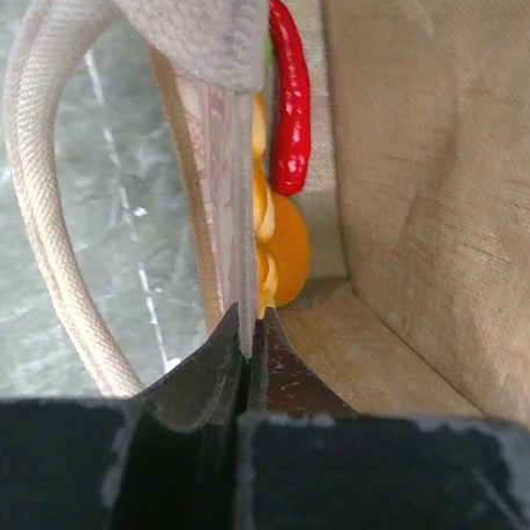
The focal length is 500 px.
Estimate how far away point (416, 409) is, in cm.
26.9
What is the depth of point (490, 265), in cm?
26.1
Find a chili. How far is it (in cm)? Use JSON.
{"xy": [288, 104], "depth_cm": 31.0}
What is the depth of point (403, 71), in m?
0.293
